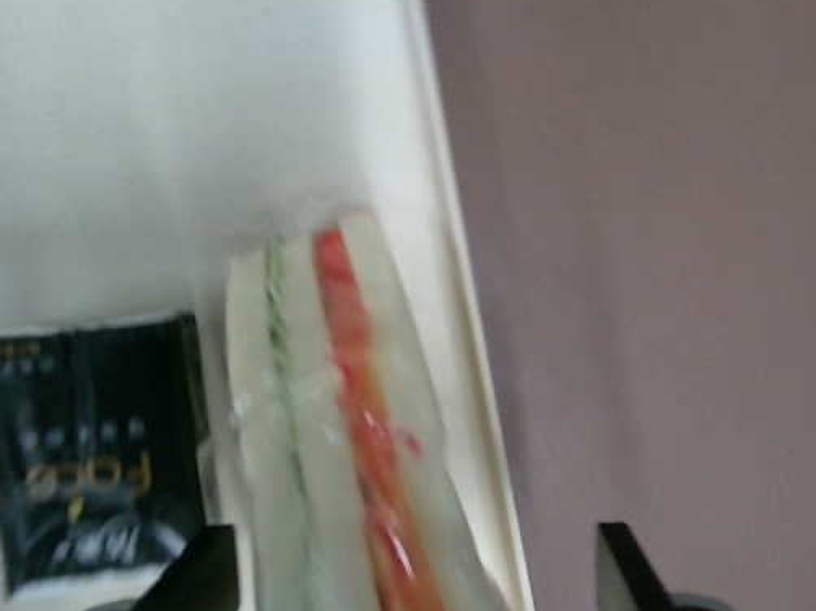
How far left or right of the fingertips is the black packet, in centimeters?

9.0 centimeters left

gripper cam: up or down to line up with the black packet?

up

Give me the range from the camera to the black packet. In centimeters, please.

approximately 16.7 centimeters

